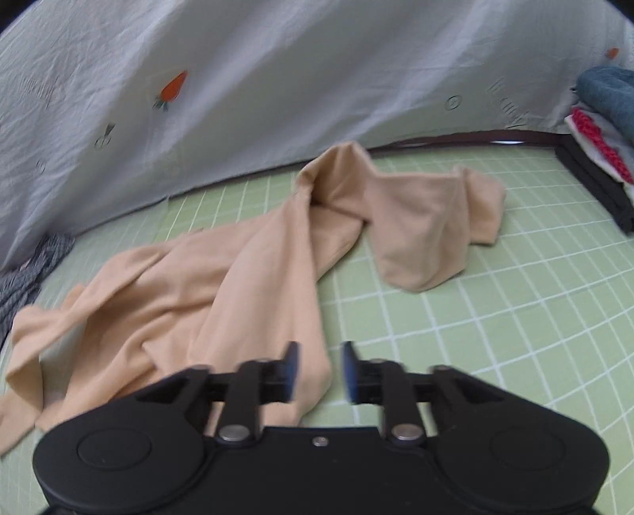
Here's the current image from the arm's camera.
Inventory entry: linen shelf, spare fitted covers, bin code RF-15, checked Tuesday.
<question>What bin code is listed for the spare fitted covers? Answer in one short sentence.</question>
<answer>The bin code listed is RF-15.</answer>
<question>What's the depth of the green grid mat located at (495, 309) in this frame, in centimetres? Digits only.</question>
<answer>22.9</answer>
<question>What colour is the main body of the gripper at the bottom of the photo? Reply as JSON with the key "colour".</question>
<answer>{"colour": "black"}</answer>
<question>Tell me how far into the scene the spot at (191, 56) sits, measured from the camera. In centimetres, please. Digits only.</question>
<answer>30.2</answer>
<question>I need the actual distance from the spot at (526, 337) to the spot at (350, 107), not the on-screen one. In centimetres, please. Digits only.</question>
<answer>37.1</answer>
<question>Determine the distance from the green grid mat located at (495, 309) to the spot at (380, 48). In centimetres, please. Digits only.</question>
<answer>36.3</answer>
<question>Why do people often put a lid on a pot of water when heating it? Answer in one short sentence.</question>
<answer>A lid traps heat so the water boils faster.</answer>
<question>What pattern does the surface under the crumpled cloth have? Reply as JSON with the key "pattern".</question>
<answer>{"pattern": "grid"}</answer>
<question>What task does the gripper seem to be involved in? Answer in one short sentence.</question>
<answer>It seems to be handling or folding laundry.</answer>
